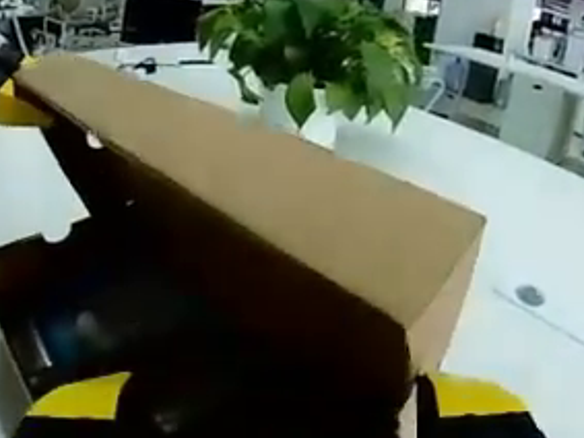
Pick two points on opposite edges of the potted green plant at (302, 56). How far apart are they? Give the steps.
Physical size: about 36.5 cm
Edges: (201, 25), (414, 92)
Size in pixels = sqrt((414 - 201)^2 + (92 - 25)^2) = 223 px
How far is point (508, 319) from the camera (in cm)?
40.6
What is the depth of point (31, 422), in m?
0.08
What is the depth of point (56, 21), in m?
4.81
